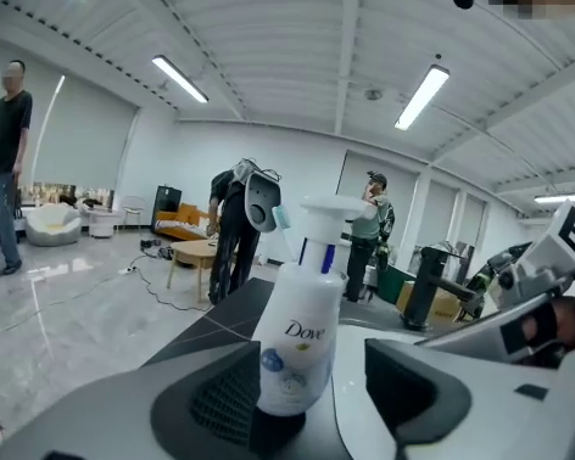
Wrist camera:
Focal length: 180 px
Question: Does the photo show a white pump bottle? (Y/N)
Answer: Y

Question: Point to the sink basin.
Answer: Not in the image

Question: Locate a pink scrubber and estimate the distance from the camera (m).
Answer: Can't see any pink scrubber

